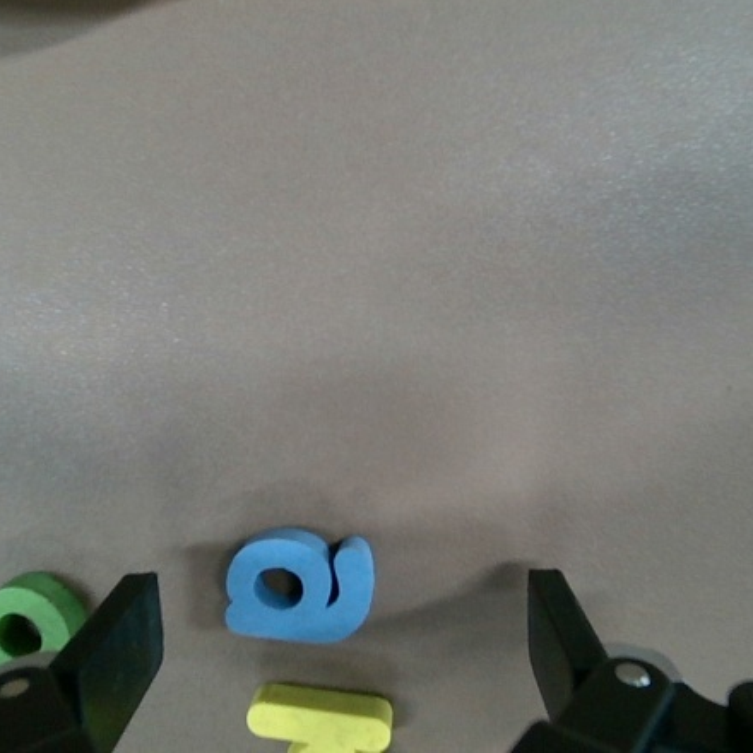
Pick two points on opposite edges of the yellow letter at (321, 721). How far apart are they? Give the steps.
Real size ≈ 3.3 cm
Opposite edges: (247, 713), (391, 729)
Apparent size = √((391 − 247)² + (729 − 713)²) = 145 px
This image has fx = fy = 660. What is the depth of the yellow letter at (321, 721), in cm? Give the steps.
Depth = focal length × real size / apparent size = 660 × 3.3 / 145 = 15.0 cm
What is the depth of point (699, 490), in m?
0.15
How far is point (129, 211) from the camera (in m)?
0.15
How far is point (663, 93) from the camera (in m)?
0.15
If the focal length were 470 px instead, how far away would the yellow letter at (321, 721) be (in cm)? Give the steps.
Depth = focal length × real size / apparent size = 470 × 3.3 / 145 = 10.7 cm
